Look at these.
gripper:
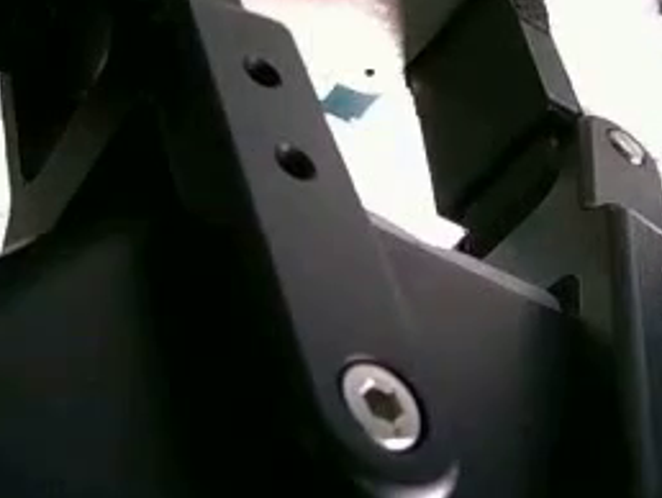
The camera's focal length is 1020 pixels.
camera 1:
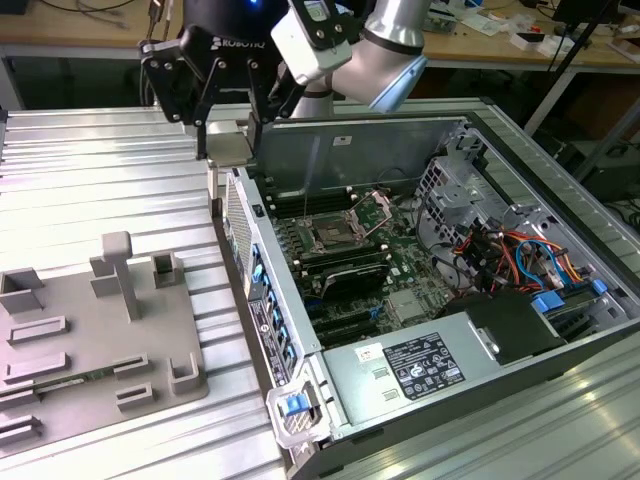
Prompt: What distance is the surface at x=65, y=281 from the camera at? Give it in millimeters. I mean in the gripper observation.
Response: 74

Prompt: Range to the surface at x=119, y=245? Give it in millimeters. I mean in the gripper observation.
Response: 79

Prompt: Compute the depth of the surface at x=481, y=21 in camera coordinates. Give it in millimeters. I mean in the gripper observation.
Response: 159

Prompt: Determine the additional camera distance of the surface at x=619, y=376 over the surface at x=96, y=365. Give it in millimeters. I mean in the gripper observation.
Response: 21

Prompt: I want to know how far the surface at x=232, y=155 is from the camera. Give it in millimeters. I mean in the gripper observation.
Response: 80

